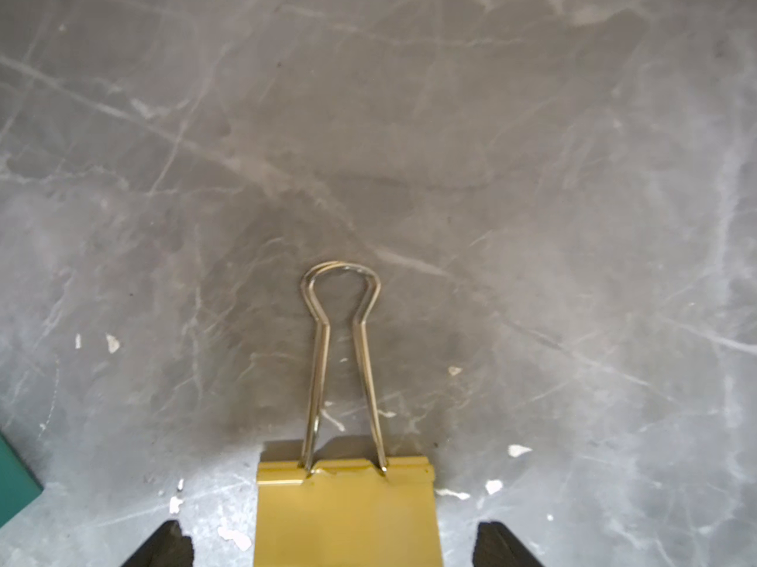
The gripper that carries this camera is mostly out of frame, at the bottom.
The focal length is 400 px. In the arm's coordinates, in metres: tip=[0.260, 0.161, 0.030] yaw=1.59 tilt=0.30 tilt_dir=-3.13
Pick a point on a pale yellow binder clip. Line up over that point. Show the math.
Pale yellow binder clip: at (346, 521)
Going straight down, the gripper lands at: (327, 495)
Gap right in the image ≈ 0.006 m
Gap up in the image ≈ -0.006 m
Image right, in the arm's axes = (cos(yaw), sin(yaw)) = (cos(1.59), sin(1.59)) = (-0.019, 1.000)
Image up, in the arm's axes = (-sin(yaw), cos(yaw)) = (-1.000, -0.019)
Move = gap right × image right + gap up × image up = 0.006 × (-0.019, 1.000) + (-0.006) × (-1.000, -0.019) = (0.006, 0.006) m
Goal = tip + move = (0.260, 0.161) + (0.006, 0.006) = (0.266, 0.167) m
Length of the move = √(0.006² + 0.006²) = 0.008 m
Lined up before the move (within 0.02 m)? 0.008 < 0.02, so yes
